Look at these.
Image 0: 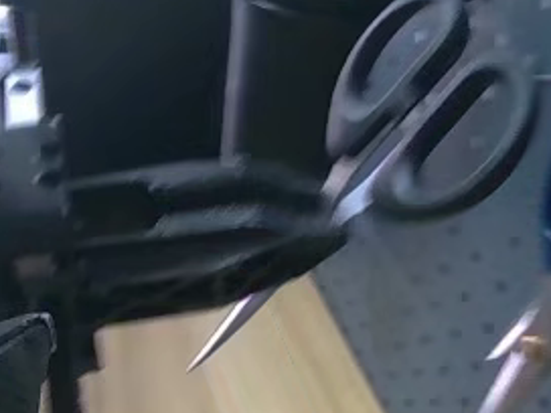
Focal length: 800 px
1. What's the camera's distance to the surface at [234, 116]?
Looks like 15.2 inches.
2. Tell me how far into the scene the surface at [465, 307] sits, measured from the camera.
About 15.4 inches from the camera.
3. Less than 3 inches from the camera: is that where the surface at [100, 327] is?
No
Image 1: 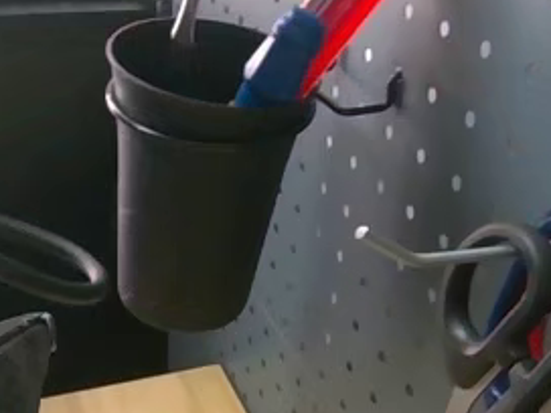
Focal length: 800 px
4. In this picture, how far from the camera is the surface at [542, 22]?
Somewhere near 9.8 inches.
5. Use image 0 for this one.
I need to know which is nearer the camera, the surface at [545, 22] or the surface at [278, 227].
Closer: the surface at [278, 227]
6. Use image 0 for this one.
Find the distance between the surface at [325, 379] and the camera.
Looks like 20.8 inches.
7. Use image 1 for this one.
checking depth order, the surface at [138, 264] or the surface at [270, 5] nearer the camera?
Should be the surface at [138, 264].
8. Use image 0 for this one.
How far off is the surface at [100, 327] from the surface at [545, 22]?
About 8.5 inches, straight-line.
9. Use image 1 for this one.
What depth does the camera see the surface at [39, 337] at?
The depth is 3.9 inches.
